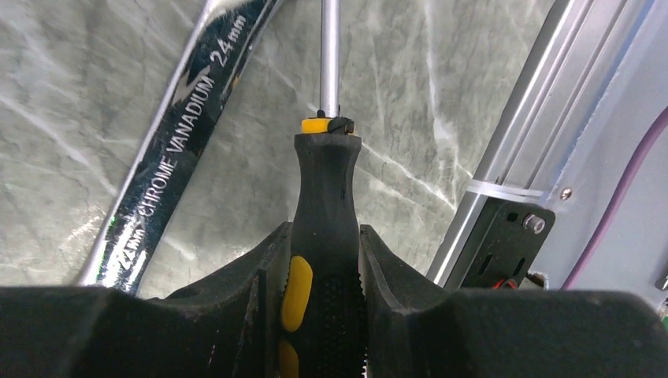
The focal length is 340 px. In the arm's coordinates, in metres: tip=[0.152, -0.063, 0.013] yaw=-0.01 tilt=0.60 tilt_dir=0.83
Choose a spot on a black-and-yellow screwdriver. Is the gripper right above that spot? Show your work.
Black-and-yellow screwdriver: at (323, 309)
Spot straight below the gripper: (317, 218)
Error right in the image ≈ -0.020 m
Error up in the image ≈ 0.003 m
Image right, in the arm's axes = (cos(yaw), sin(yaw)) = (cos(-0.01), sin(-0.01)) = (1.000, -0.010)
Image up, in the arm's axes = (-sin(yaw), cos(yaw)) = (0.010, 1.000)
Move = error right · image right + error up · image up = -0.020 · (1.000, -0.010) + 0.003 · (0.010, 1.000) = (-0.020, 0.003) m
Goal = tip + move = (0.152, -0.063) + (-0.020, 0.003) = (0.132, -0.060) m
Distance to move = √((-0.020)² + 0.003²) = 0.02022 m
Lined up (within 0.02 m)? 0.02022 ≥ 0.02, so no
